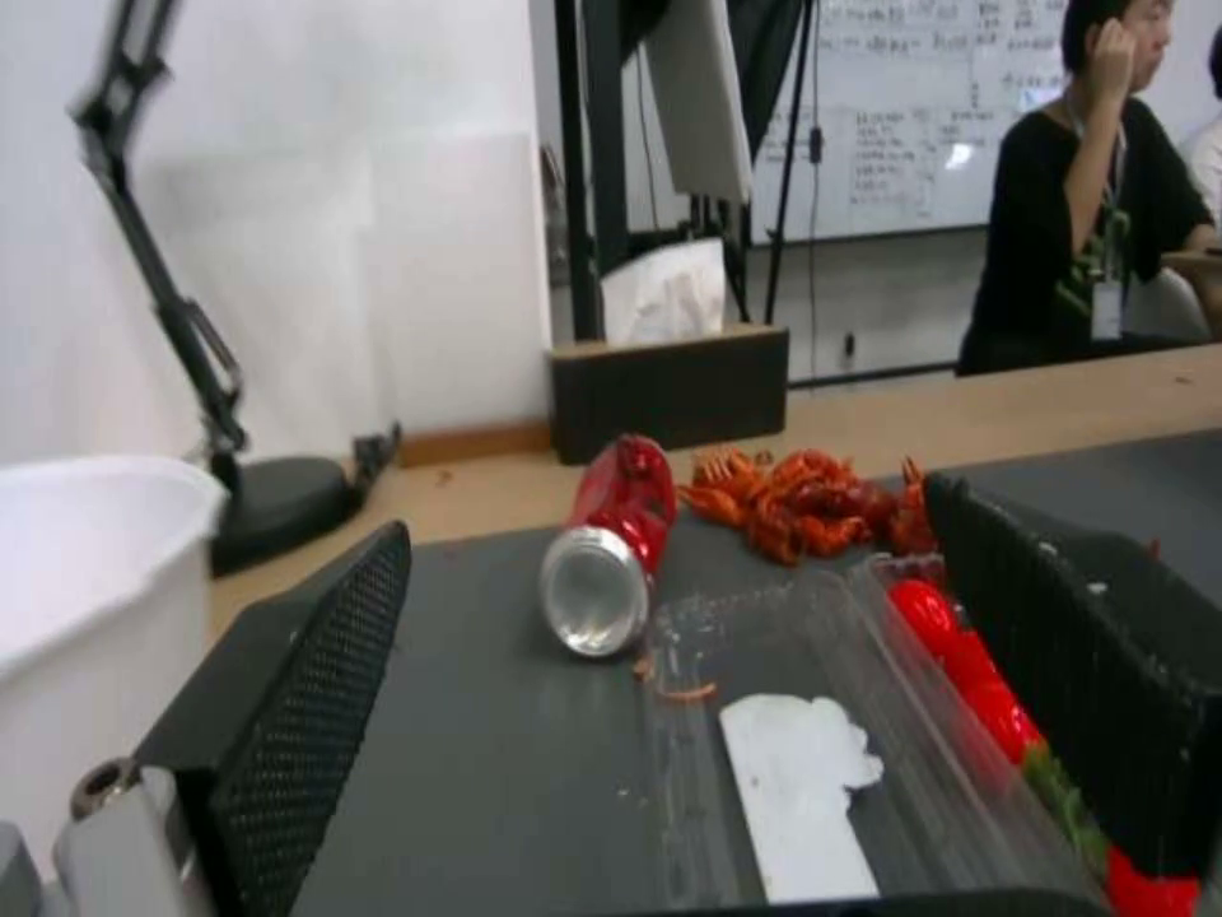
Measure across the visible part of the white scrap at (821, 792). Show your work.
Physical size ≈ 5.3 cm
Endpoints: (743, 813), (881, 777)
Size in the image = √((881 − 743)² + (813 − 777)²) = 143 px
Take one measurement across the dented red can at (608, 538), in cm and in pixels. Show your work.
Physical size ≈ 12.8 cm
Endpoints: (578, 652), (637, 436)
Size in the image = √((637 − 578)² + (652 − 436)²) = 224 px
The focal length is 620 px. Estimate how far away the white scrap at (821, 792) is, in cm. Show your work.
Distance from the camera = focal length × physical size ÷ size in the image = 620 × 5.3 ÷ 143 = 23.0 cm
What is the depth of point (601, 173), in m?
0.775
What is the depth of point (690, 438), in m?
0.604
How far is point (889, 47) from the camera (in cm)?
233.7
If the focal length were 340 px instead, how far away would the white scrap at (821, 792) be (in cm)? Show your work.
Distance from the camera = focal length × physical size ÷ size in the image = 340 × 5.3 ÷ 143 = 12.6 cm
